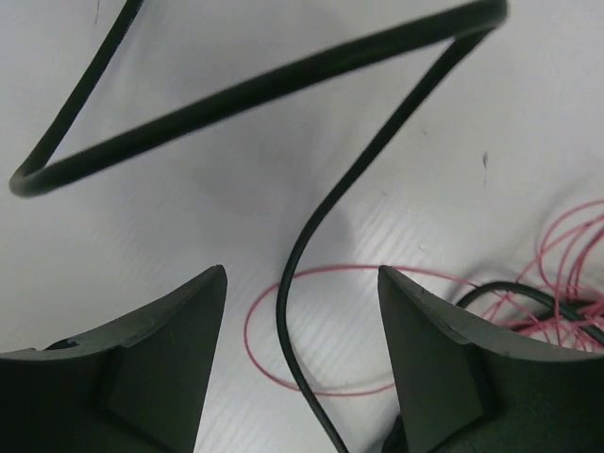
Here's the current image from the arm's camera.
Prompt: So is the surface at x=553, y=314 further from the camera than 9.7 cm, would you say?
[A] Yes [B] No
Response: A

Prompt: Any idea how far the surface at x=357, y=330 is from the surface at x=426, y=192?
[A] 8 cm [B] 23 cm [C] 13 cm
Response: A

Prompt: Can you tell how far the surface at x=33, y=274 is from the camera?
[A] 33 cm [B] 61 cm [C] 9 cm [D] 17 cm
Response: D

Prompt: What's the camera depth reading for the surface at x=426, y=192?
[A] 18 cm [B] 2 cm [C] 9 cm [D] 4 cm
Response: A

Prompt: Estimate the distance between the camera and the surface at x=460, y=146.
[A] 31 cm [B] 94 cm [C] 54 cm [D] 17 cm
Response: D

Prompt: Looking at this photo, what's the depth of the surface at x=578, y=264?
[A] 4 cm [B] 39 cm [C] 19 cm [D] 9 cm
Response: C

